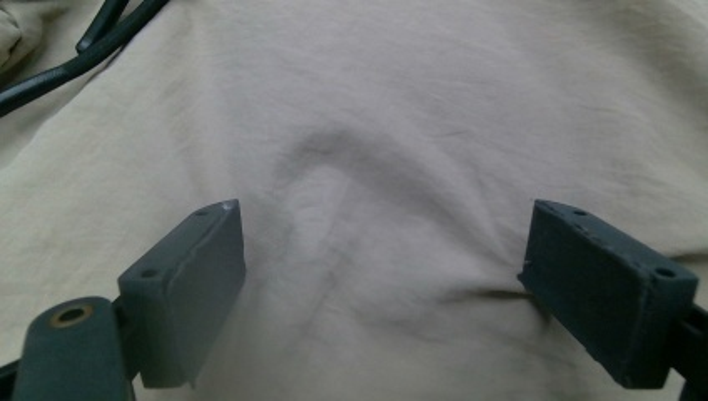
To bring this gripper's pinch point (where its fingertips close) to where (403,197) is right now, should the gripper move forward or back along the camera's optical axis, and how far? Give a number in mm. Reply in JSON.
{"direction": "forward", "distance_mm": 29}

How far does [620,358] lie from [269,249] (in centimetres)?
10.8

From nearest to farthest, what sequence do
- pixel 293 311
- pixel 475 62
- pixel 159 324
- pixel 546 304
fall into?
pixel 159 324, pixel 546 304, pixel 293 311, pixel 475 62

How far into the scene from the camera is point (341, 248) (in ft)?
0.442

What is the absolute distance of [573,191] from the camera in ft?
0.457

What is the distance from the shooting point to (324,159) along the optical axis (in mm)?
145

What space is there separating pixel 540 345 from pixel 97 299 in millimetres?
135

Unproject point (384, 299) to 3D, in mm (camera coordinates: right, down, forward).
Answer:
(11, 35, 127)

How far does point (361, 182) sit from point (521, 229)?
2.46 inches

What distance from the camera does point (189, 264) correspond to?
71 millimetres

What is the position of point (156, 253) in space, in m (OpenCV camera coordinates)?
(-0.039, 0.010, 0.071)

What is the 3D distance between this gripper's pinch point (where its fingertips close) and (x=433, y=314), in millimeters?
43

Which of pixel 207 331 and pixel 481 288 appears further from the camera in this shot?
pixel 481 288

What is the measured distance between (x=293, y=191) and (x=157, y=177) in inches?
2.15

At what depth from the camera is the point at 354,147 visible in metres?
0.144

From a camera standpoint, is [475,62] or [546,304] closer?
[546,304]

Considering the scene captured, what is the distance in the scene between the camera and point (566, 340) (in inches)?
5.00

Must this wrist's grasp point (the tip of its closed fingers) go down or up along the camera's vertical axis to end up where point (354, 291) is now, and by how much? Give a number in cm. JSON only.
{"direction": "down", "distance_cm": 2.6}

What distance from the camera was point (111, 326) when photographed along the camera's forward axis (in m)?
0.056

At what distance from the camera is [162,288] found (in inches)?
2.47

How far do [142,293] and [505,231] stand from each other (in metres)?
0.118

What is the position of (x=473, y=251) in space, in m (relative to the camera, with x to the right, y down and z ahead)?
(0.044, 0.019, 0.134)

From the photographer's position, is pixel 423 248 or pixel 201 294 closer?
pixel 201 294

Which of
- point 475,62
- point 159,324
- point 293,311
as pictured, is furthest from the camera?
point 475,62

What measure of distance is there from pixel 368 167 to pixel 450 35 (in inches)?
2.79

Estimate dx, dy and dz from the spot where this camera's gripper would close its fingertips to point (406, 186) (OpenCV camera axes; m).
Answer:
(0.012, -0.012, 0.028)

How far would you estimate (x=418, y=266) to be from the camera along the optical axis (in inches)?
5.16
